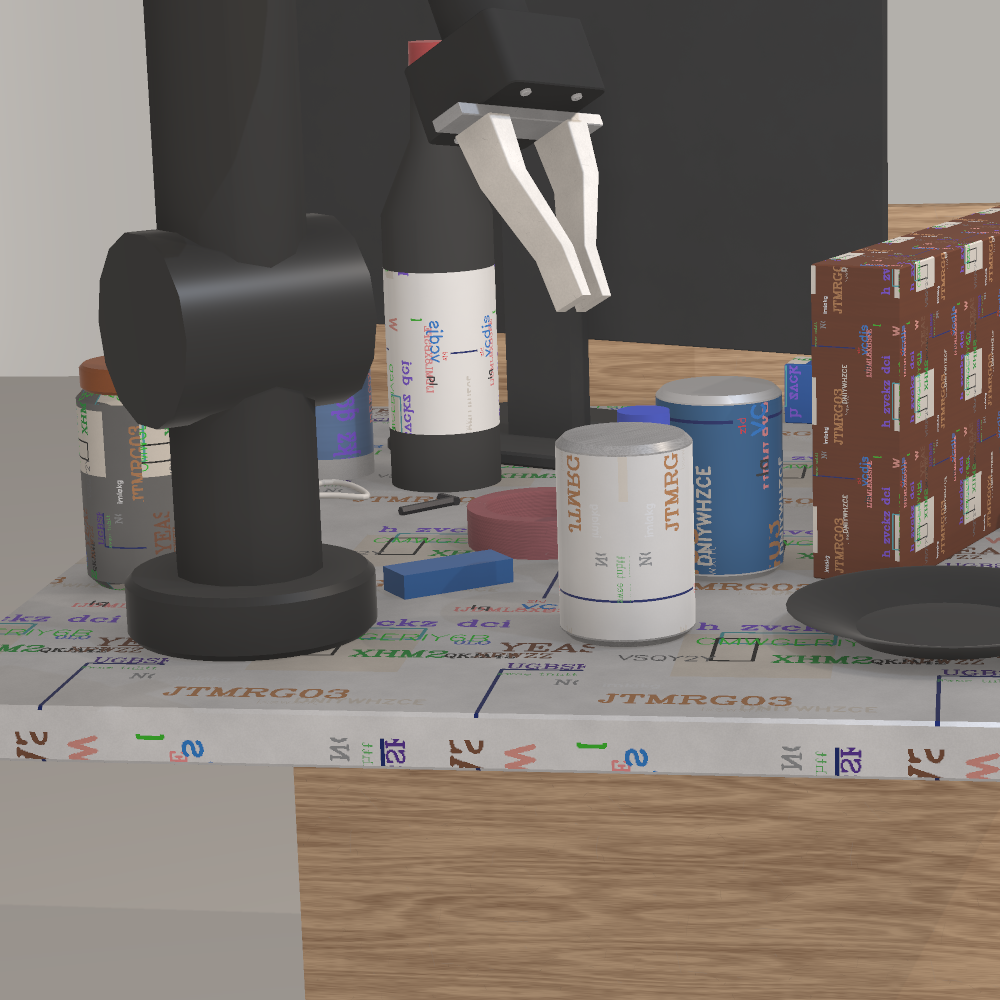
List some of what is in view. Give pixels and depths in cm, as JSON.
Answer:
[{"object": "hex key", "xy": [430, 505], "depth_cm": 180.2}, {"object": "can", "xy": [733, 472], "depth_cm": 157.7}]

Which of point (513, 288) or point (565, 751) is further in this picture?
point (513, 288)

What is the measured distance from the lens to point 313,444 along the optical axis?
4.900 ft

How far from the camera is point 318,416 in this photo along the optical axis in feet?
6.219

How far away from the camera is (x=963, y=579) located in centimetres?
153.2

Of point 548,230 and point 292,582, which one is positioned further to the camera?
point 292,582

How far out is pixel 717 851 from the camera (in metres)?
2.247

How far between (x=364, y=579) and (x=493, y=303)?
1.335ft

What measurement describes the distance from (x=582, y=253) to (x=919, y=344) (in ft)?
1.334

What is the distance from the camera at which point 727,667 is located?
1419 millimetres

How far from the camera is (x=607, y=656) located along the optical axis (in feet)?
4.747

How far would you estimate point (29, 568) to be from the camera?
15.097 ft

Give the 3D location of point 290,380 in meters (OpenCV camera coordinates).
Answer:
(-0.112, -0.064, 1.462)

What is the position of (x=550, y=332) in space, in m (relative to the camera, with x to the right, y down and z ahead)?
(0.036, -0.120, 1.958)

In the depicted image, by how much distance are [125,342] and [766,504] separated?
386 millimetres

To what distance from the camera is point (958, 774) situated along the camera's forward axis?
131.9cm

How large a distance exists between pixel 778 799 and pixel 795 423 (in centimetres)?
35.0

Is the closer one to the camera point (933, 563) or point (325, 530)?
point (933, 563)
